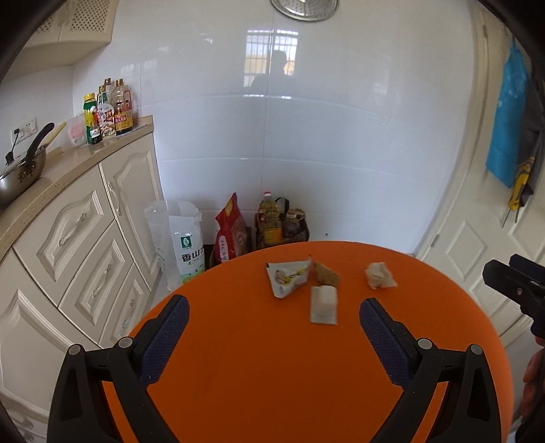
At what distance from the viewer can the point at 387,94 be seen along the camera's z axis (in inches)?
23.20

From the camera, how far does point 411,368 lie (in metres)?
0.05

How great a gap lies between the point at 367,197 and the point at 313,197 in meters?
0.25

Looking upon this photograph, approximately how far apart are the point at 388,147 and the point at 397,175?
0.483 feet

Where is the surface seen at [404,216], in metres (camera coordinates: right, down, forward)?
(0.681, -0.089, 0.937)

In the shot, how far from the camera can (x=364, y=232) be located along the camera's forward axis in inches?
39.03

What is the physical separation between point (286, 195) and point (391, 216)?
0.54m

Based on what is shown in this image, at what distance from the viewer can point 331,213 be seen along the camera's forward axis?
0.93 meters

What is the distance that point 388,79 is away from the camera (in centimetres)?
54.8

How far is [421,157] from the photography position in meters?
0.74

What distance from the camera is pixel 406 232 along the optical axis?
100.2 centimetres

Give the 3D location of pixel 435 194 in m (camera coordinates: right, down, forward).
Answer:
(0.851, -0.206, 0.851)

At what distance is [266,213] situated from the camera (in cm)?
82.9

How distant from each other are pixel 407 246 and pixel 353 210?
18.87 inches

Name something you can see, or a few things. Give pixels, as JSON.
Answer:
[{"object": "round orange table", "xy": [273, 375]}, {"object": "orange worktop", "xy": [259, 358]}]

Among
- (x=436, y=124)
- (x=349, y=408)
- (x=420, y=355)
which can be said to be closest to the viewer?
(x=420, y=355)

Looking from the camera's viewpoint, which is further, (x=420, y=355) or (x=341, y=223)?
(x=341, y=223)
